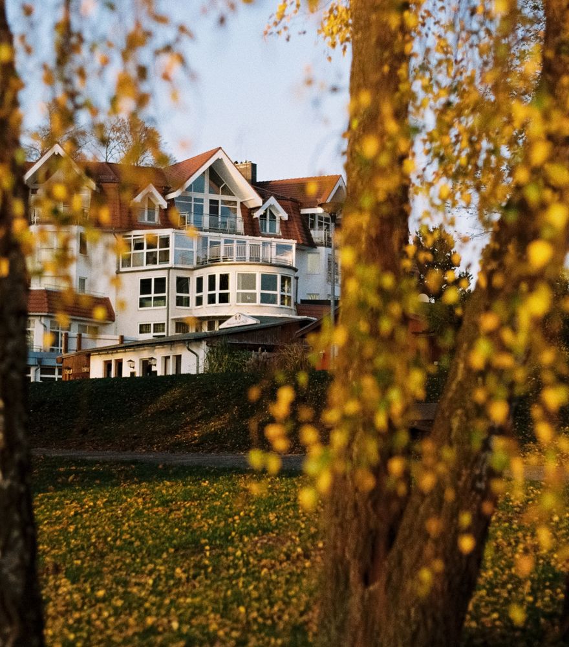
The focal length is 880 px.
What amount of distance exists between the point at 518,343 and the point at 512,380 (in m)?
0.51

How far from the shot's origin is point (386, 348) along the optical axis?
13.5 ft

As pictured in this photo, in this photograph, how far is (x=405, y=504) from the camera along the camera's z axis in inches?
176

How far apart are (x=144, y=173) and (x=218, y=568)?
4.35 meters

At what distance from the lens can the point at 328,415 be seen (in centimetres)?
363

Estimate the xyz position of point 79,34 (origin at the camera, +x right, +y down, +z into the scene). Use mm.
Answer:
(-935, -1315, 4027)

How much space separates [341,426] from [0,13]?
7.39ft

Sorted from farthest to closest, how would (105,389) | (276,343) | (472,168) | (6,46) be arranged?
(276,343)
(105,389)
(472,168)
(6,46)

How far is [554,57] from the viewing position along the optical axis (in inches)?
169

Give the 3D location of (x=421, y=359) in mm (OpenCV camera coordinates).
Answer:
(583, 153, 3768)

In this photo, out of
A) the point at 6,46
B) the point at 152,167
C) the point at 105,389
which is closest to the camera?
the point at 6,46

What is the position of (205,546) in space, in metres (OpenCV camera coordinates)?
(-0.70, 2.00, 7.93)

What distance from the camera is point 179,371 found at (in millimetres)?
37000

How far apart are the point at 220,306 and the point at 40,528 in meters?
37.4

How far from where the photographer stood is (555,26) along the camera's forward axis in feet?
15.0

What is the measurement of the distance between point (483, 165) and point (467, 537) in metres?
2.09

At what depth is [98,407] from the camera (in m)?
23.2

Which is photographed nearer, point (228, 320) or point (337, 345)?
point (337, 345)

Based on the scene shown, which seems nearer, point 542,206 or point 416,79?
point 542,206

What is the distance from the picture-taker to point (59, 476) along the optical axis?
13672mm

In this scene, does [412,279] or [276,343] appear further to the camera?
[276,343]

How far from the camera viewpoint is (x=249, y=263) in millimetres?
46344

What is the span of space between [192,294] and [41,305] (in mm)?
8239
